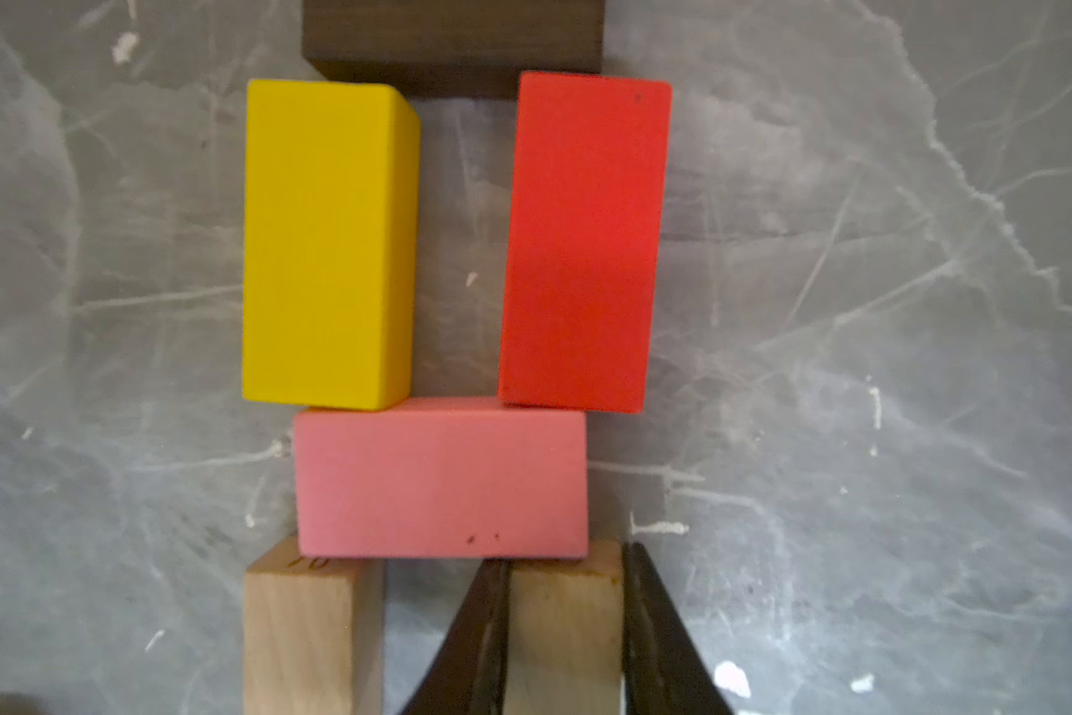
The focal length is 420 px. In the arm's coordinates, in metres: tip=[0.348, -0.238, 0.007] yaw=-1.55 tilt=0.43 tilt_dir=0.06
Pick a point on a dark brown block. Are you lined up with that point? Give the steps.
Dark brown block: pixel (441, 34)
Spot straight below the gripper: (558, 566)
Gap right in the image ≈ -0.023 m
Gap up in the image ≈ 0.104 m
Image right, in the arm's axes = (cos(yaw), sin(yaw)) = (cos(-1.55), sin(-1.55)) = (0.021, -1.000)
Image up, in the arm's axes = (-sin(yaw), cos(yaw)) = (1.000, 0.021)
Move = gap right × image right + gap up × image up = -0.023 × (0.021, -1.000) + 0.104 × (1.000, 0.021) = (0.104, 0.025) m
New position = tip + move = (0.348, -0.238) + (0.104, 0.025) = (0.452, -0.213) m
Length of the move = √(0.104² + 0.025²) = 0.107 m
Lined up (within 0.02 m)? 0.107 ≥ 0.02, so no
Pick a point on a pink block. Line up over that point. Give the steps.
Pink block: pixel (441, 475)
Spot straight below the gripper: (558, 566)
Gap right in the image ≈ -0.025 m
Gap up in the image ≈ 0.023 m
Image right, in the arm's axes = (cos(yaw), sin(yaw)) = (cos(-1.55), sin(-1.55)) = (0.021, -1.000)
Image up, in the arm's axes = (-sin(yaw), cos(yaw)) = (1.000, 0.021)
Move = gap right × image right + gap up × image up = -0.025 × (0.021, -1.000) + 0.023 × (1.000, 0.021) = (0.022, 0.025) m
New position = tip + move = (0.348, -0.238) + (0.022, 0.025) = (0.370, -0.213) m
Length of the move = √(0.022² + 0.025²) = 0.033 m
Lined up already (within 0.02 m)? 0.033 ≥ 0.02, so no
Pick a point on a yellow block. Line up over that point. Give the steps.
Yellow block: pixel (329, 134)
Spot straight below the gripper: (558, 566)
Gap right in the image ≈ -0.045 m
Gap up in the image ≈ 0.087 m
Image right, in the arm's axes = (cos(yaw), sin(yaw)) = (cos(-1.55), sin(-1.55)) = (0.021, -1.000)
Image up, in the arm's axes = (-sin(yaw), cos(yaw)) = (1.000, 0.021)
Move = gap right × image right + gap up × image up = -0.045 × (0.021, -1.000) + 0.087 × (1.000, 0.021) = (0.086, 0.047) m
New position = tip + move = (0.348, -0.238) + (0.086, 0.047) = (0.434, -0.191) m
Length of the move = √(0.086² + 0.047²) = 0.098 m
Lined up already (within 0.02 m)? 0.098 ≥ 0.02, so no
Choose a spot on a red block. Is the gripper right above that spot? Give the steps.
Red block: pixel (594, 124)
Spot straight below the gripper: (558, 566)
Gap right in the image ≈ 0.007 m
Gap up in the image ≈ 0.088 m
Image right, in the arm's axes = (cos(yaw), sin(yaw)) = (cos(-1.55), sin(-1.55)) = (0.021, -1.000)
Image up, in the arm's axes = (-sin(yaw), cos(yaw)) = (1.000, 0.021)
Move = gap right × image right + gap up × image up = 0.007 × (0.021, -1.000) + 0.088 × (1.000, 0.021) = (0.088, -0.005) m
New position = tip + move = (0.348, -0.238) + (0.088, -0.005) = (0.436, -0.243) m
Length of the move = √(0.088² + (-0.005)²) = 0.088 m
Lined up (within 0.02 m)? 0.088 ≥ 0.02, so no
